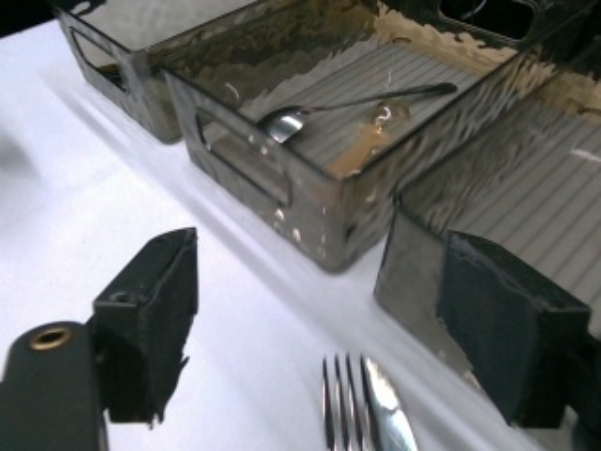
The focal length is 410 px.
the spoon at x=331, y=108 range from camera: 33.1cm
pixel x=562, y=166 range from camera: 28.5cm
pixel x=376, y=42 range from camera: 40.6cm
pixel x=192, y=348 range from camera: 20.8cm
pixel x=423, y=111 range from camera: 32.3cm
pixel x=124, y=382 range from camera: 6.7cm
